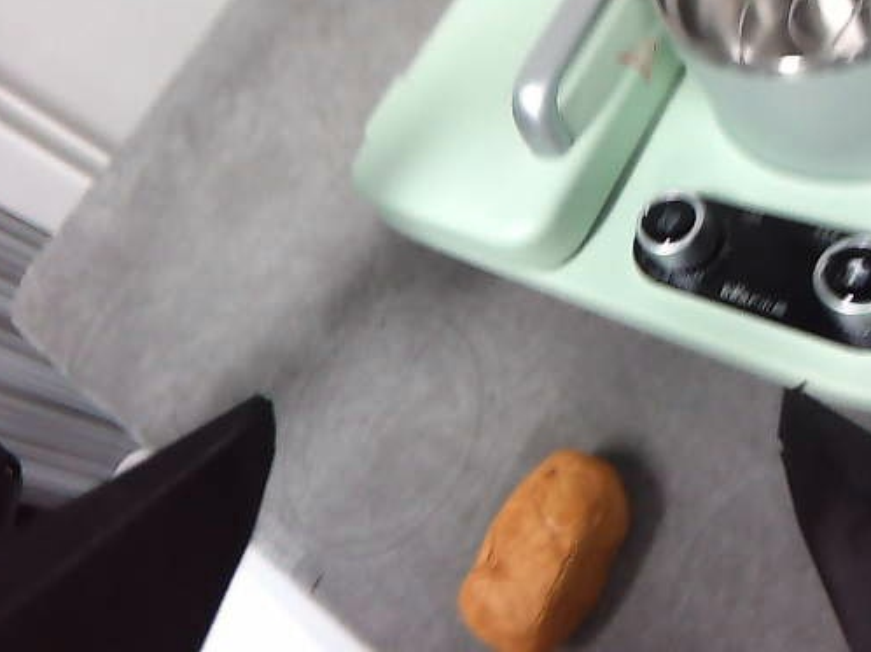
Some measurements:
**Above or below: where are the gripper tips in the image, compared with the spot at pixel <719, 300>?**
In the image, the gripper tips are below the spot at pixel <719, 300>.

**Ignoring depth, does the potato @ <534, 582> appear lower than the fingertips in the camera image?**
Yes.

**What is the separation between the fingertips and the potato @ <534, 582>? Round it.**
Around 25cm to the potato @ <534, 582>.

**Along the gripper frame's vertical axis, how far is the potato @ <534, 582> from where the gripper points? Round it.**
Move the gripper 19cm down.

